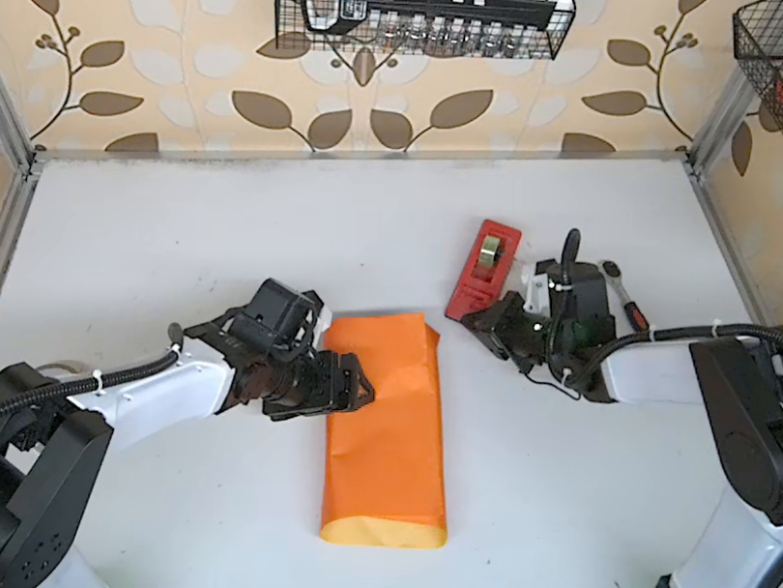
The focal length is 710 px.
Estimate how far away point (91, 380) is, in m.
0.511
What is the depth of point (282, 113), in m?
1.197
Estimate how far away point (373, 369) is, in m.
0.897
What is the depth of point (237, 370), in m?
0.646
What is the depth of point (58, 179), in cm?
122.1
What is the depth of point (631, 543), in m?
0.836
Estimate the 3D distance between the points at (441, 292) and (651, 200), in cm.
40.6
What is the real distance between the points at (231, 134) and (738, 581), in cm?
93.3
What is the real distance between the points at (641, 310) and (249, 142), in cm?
67.6
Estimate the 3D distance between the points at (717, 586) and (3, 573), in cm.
56.9
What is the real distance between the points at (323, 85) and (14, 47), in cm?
48.3
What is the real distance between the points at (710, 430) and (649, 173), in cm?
74.9
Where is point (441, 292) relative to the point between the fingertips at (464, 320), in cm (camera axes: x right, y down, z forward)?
-2.1, -3.3, 6.4
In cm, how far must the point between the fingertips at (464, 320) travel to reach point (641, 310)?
26.2
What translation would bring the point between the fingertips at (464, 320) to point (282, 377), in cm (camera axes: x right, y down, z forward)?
-24.1, 3.2, -22.4
